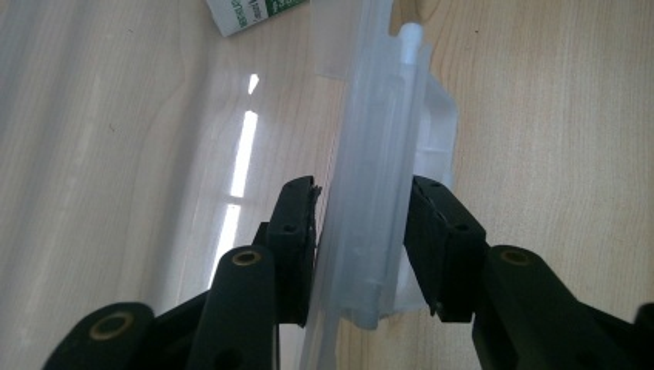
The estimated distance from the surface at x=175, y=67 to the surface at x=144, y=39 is 22 millimetres.
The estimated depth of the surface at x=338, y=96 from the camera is 170 millimetres.
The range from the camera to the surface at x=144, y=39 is 170 millimetres.
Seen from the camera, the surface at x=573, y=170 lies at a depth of 169 millimetres.
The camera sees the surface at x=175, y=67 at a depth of 169 millimetres.
